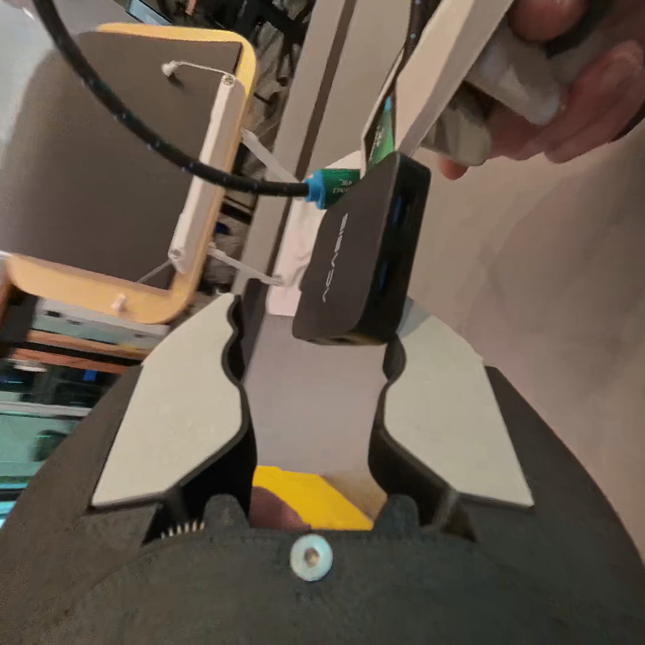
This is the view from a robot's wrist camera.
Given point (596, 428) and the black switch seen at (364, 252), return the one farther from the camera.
Point (596, 428).
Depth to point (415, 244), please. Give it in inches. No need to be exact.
4 inches.
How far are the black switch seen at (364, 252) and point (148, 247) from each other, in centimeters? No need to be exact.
32 centimeters.
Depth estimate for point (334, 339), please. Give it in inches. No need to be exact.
4 inches.
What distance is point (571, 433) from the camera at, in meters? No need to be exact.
0.20 meters.
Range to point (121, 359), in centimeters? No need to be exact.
180 centimeters.
